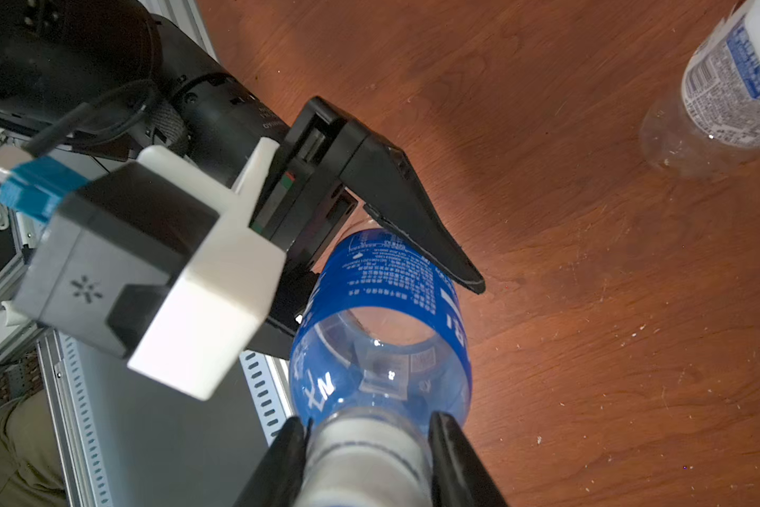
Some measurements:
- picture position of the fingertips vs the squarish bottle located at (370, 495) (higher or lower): higher
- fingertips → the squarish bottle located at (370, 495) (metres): 0.030
